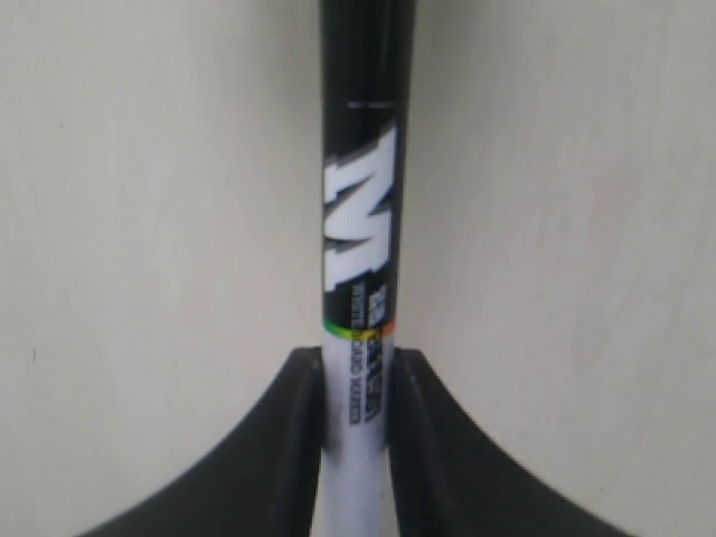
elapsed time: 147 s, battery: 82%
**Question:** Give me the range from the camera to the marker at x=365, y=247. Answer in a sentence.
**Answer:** That's 8.7 centimeters.

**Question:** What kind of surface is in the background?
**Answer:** A plain, pale off-white surface.

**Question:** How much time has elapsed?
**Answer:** The elapsed time is 147 seconds.

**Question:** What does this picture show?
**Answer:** A black and white whiteboard marker sits upright in the view between the dark fingers of a gripper, against a plain pale surface.

